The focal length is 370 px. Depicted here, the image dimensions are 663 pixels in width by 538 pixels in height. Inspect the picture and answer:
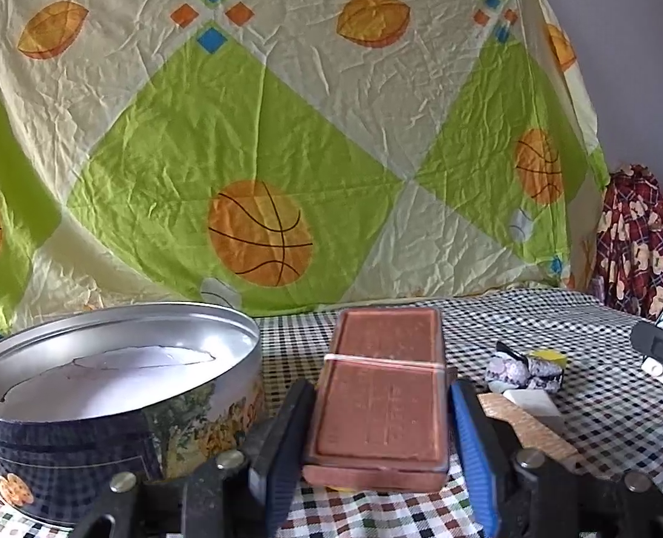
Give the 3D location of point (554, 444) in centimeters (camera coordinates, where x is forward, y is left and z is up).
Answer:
(14.1, -10.6, -8.5)

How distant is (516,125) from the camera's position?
2.084 ft

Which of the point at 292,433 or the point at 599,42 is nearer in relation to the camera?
the point at 292,433

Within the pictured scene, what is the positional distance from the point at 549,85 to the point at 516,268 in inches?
17.30

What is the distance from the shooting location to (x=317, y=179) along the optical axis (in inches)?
21.67

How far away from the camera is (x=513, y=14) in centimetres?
61.0

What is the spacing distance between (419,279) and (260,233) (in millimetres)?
277

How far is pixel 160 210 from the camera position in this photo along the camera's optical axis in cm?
49.5

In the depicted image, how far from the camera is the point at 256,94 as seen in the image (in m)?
0.509

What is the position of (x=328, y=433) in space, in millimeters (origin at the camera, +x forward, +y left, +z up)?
(102, 2, -48)

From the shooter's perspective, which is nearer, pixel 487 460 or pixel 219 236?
pixel 487 460

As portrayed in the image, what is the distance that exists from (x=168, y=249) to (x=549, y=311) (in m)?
0.609

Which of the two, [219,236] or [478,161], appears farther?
[478,161]

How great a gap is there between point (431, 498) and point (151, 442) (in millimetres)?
148

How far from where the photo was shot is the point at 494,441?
0.077 meters

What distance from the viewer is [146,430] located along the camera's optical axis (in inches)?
5.88

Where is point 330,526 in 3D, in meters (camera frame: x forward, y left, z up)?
(0.152, 0.005, -0.127)

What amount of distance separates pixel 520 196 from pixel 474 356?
0.426 metres

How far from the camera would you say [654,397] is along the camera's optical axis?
21.9 centimetres

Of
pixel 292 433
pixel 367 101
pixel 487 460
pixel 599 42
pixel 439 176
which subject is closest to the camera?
pixel 487 460

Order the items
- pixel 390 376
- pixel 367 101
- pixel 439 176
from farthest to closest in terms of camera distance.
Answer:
pixel 439 176 → pixel 367 101 → pixel 390 376

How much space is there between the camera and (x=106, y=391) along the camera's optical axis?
29.2 centimetres

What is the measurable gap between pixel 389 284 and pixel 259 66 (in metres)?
0.412
